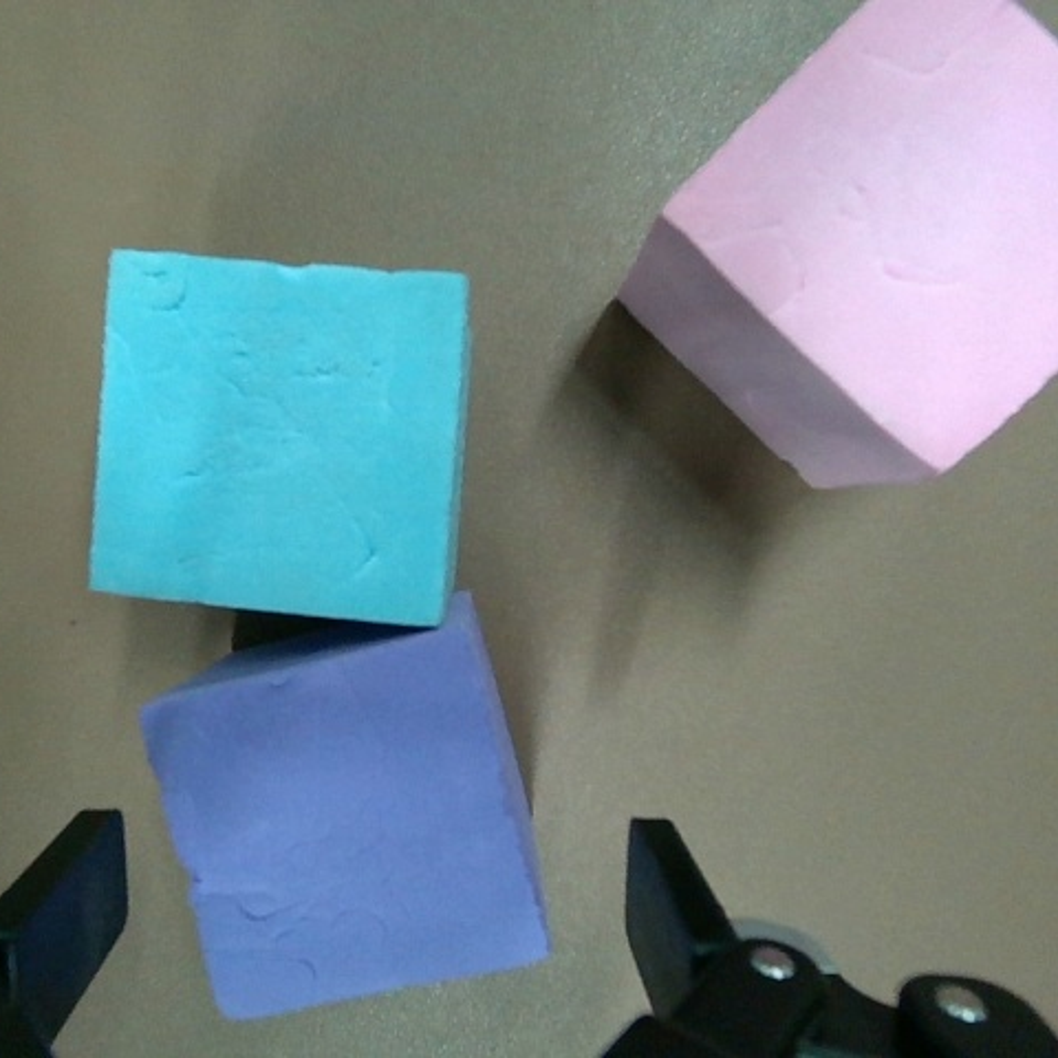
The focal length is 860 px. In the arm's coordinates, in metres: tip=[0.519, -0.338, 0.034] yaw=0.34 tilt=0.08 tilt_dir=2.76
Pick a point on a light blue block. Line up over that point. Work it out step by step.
Light blue block: at (281, 441)
Going straight down, the gripper lands at: (378, 861)
Gap right in the image ≈ -0.012 m
Gap up in the image ≈ 0.080 m
Image right, in the arm's axes = (cos(yaw), sin(yaw)) = (cos(0.34), sin(0.34)) = (0.943, 0.333)
Image up, in the arm's axes = (-sin(yaw), cos(yaw)) = (-0.333, 0.943)
Move = gap right × image right + gap up × image up = -0.012 × (0.943, 0.333) + 0.080 × (-0.333, 0.943) = (-0.038, 0.071) m
Target = tip + move = (0.519, -0.338) + (-0.038, 0.071) = (0.481, -0.267) m
Length of the move = √((-0.038)² + 0.071²) = 0.081 m
Already lined up (within 0.02 m)? 0.081 ≥ 0.02, so no
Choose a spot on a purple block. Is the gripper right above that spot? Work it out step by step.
Purple block: at (333, 765)
Going straight down, the gripper lands at: (378, 861)
Gap right in the image ≈ -0.005 m
Gap up in the image ≈ 0.024 m
Image right, in the arm's axes = (cos(yaw), sin(yaw)) = (cos(0.34), sin(0.34)) = (0.943, 0.333)
Image up, in the arm's axes = (-sin(yaw), cos(yaw)) = (-0.333, 0.943)
Move = gap right × image right + gap up × image up = -0.005 × (0.943, 0.333) + 0.024 × (-0.333, 0.943) = (-0.013, 0.021) m
Target = tip + move = (0.519, -0.338) + (-0.013, 0.021) = (0.506, -0.317) m
Length of the move = √((-0.013)² + 0.021²) = 0.025 m
Lined up (within 0.02 m)? 0.025 ≥ 0.02, so no
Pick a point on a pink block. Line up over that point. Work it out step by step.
Pink block: at (898, 252)
Going straight down, the gripper lands at: (378, 861)
Gap right in the image ≈ 0.088 m
Gap up in the image ≈ 0.108 m
Image right, in the arm's axes = (cos(yaw), sin(yaw)) = (cos(0.34), sin(0.34)) = (0.943, 0.333)
Image up, in the arm's axes = (-sin(yaw), cos(yaw)) = (-0.333, 0.943)
Move = gap right × image right + gap up × image up = 0.088 × (0.943, 0.333) + 0.108 × (-0.333, 0.943) = (0.047, 0.131) m
Target = tip + move = (0.519, -0.338) + (0.047, 0.131) = (0.566, -0.207) m
Length of the move = √(0.047² + 0.131²) = 0.139 m
Already lined up (within 0.02 m)? 0.139 ≥ 0.02, so no
